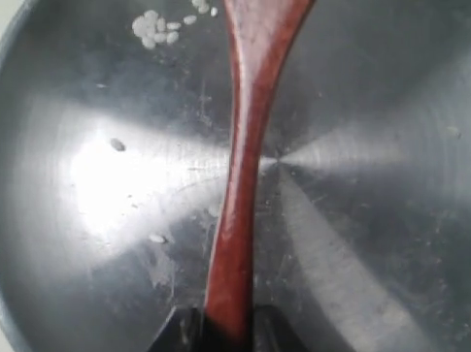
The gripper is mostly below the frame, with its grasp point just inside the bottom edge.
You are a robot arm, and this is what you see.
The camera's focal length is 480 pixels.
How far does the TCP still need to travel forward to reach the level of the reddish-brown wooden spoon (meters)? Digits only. 0.012
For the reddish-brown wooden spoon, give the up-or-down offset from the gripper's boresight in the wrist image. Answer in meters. 0.073 up
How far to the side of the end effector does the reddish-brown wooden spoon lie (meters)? 0.008 to the right
